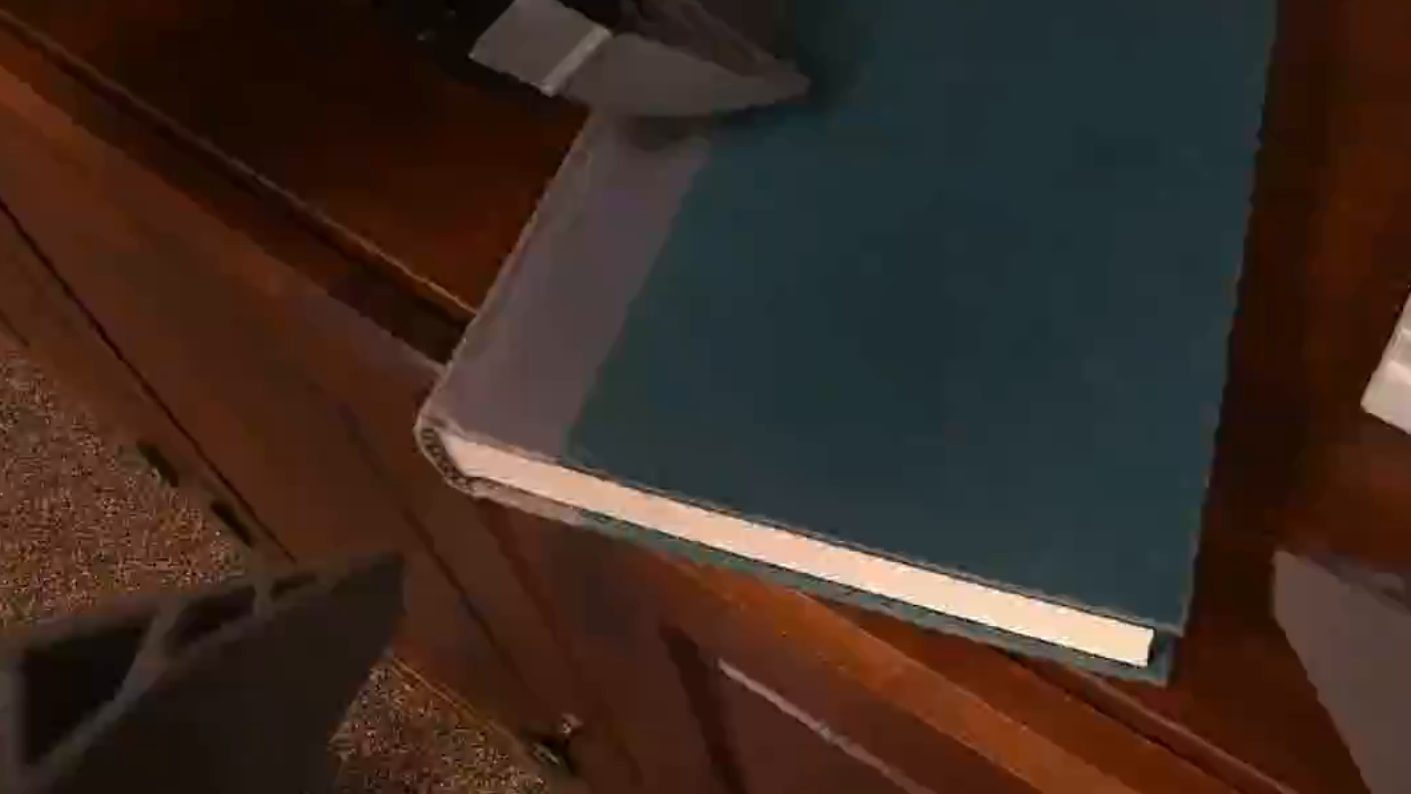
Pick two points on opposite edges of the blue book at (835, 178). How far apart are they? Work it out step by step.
Real size ≈ 15.6 cm
Endpoints: (597, 121), (1239, 276)
Apparent size = √((1239 - 597)² + (276 - 121)²) = 660 px
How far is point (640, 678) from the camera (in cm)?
41.4
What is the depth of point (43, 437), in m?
1.19
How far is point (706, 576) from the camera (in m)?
0.30
